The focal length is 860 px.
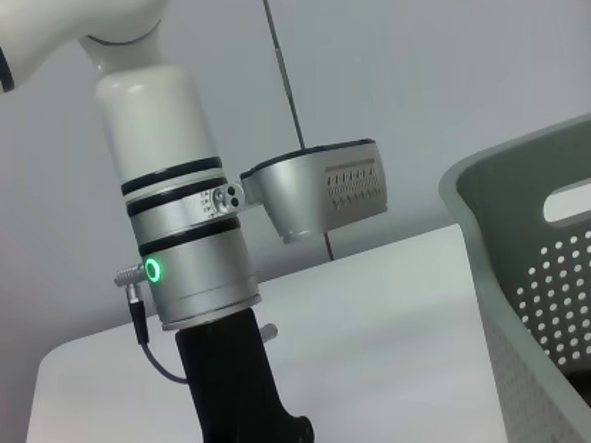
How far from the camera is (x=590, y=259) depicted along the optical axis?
562 mm

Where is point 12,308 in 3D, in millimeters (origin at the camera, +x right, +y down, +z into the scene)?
(-271, 83, 828)

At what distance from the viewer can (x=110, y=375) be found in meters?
0.751

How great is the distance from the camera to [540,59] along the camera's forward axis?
793 mm

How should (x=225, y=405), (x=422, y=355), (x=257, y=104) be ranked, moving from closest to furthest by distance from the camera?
(x=225, y=405), (x=422, y=355), (x=257, y=104)

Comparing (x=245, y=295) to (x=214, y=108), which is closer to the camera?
(x=245, y=295)

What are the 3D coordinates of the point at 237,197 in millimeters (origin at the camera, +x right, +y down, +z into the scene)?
(-32, -13, 472)

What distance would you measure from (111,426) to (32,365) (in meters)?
0.209

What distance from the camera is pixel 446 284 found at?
0.743 meters

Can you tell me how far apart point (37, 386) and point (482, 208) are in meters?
0.442

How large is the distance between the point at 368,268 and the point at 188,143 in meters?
0.363

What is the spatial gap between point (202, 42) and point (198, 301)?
1.137 ft

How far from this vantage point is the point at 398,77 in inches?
30.75

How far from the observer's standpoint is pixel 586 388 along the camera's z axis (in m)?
0.579

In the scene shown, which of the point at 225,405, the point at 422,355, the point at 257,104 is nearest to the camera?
the point at 225,405

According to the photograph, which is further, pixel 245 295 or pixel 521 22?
pixel 521 22

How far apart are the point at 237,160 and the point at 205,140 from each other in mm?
317

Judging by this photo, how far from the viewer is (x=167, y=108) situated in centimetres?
46.5

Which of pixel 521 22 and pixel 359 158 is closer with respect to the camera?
pixel 359 158

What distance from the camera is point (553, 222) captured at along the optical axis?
0.548 metres

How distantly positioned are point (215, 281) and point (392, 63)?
15.06 inches

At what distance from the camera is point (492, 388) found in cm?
61.2

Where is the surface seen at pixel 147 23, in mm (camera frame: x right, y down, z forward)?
(-79, -106, 456)
